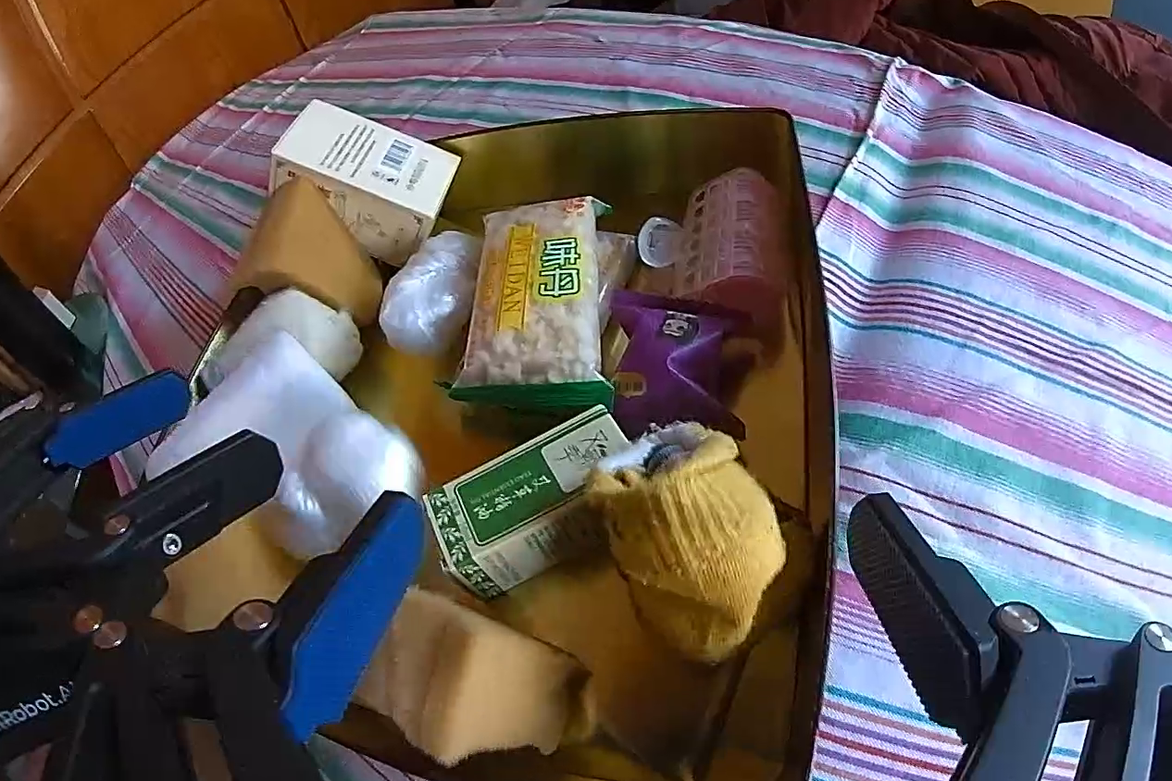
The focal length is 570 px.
Swinging the camera right or left: which one points it more at the dark red garment @ (1053, 58)?
right
Which would a lidar pulse from the camera bounce back from sooner: the purple packet @ (673, 354) or the yellow knitted hat?
the yellow knitted hat
One statement says the dark red garment @ (1053, 58) is right of the image centre; another says it is left. Which should be rejected, the second or the first?
the second
